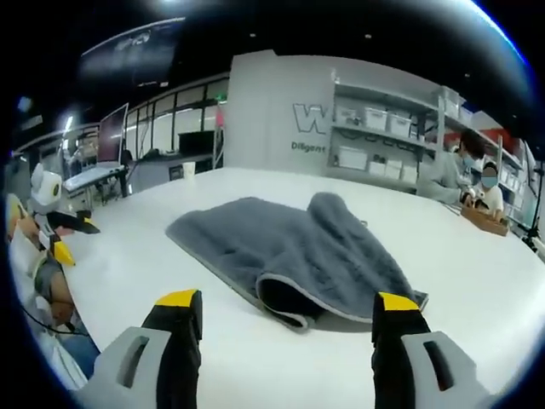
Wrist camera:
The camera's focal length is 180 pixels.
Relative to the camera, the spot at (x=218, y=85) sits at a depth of 289 cm.
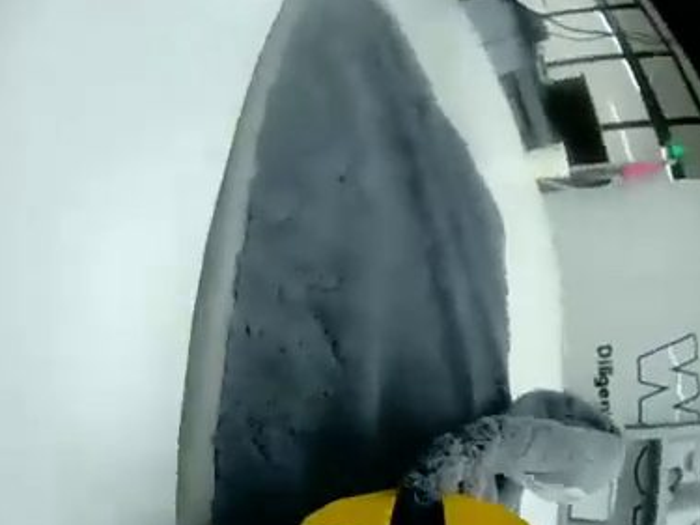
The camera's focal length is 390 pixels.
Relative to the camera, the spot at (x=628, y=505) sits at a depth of 169 cm.
